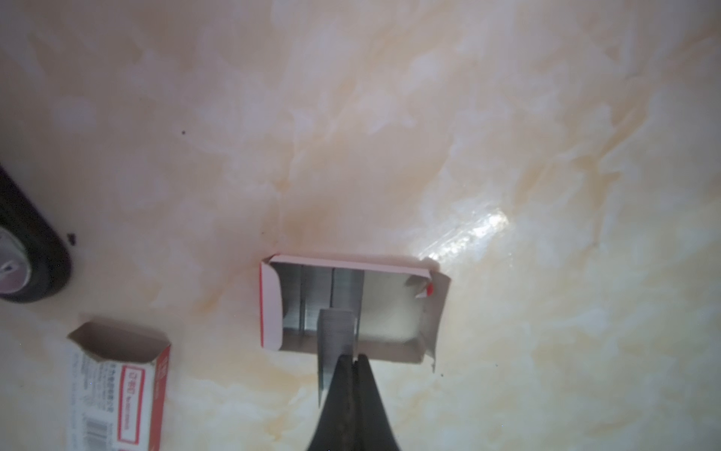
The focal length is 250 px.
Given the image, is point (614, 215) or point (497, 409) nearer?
point (614, 215)

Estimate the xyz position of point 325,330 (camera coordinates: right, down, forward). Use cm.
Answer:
(-1.0, 3.6, 9.1)

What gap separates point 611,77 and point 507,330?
101mm

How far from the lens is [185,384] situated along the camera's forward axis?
127 millimetres

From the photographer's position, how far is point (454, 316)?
11.5 centimetres

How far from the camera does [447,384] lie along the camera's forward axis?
0.124 m

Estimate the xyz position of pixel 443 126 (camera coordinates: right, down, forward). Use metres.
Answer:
(0.035, -0.035, 0.096)

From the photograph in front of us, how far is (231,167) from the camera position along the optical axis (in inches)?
3.96

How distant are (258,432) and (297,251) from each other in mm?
99

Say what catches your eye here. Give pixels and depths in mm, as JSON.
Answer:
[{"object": "open cardboard tray", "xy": [391, 312], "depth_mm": 115}, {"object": "box sleeve", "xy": [117, 393], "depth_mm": 113}]

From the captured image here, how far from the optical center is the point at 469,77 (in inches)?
3.60

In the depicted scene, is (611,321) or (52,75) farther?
(611,321)

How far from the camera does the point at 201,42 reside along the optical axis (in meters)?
0.090

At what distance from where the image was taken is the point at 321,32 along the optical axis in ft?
0.291

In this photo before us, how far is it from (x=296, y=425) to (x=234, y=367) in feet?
0.144

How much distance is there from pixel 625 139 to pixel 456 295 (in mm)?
85

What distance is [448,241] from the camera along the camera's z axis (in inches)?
4.19
